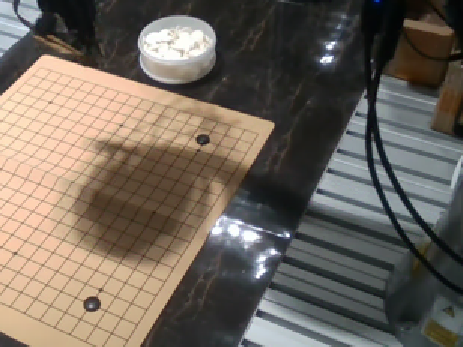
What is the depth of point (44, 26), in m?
0.745
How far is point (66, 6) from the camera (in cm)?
76.4
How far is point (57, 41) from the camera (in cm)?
76.1
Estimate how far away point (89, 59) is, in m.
0.829
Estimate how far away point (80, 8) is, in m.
0.801
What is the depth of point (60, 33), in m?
0.757
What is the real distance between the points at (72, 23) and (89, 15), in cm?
3.8
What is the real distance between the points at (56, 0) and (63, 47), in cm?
6.0
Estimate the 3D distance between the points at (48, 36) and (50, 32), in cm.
0.9
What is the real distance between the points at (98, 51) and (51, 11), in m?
0.106
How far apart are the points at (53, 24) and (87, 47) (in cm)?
6.7
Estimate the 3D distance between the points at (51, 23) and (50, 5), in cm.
2.1
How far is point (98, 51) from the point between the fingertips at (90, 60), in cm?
1.5
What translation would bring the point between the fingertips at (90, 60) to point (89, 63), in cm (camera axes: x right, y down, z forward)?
0.0, 0.7, -1.8
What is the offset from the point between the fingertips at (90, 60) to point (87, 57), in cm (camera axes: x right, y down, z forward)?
-0.1, 0.1, -2.2
